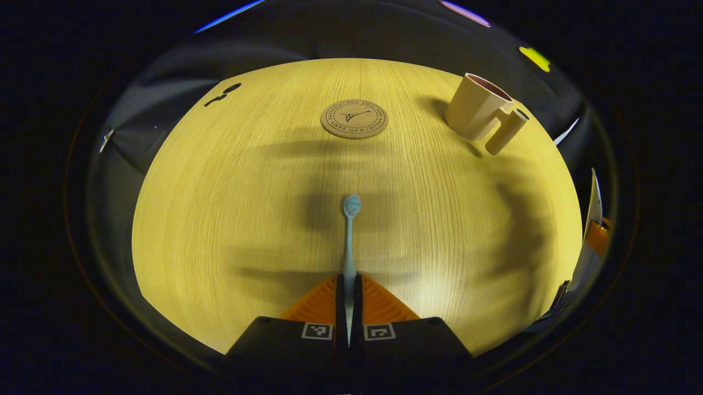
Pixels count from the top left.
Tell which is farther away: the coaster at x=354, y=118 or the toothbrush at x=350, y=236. coaster
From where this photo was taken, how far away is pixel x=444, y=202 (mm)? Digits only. 162
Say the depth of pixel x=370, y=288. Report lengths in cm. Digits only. 11.1
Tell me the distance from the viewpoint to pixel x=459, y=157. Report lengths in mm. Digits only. 185
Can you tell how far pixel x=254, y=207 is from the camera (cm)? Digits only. 15.8
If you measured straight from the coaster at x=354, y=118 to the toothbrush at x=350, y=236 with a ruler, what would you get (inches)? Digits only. 6.6
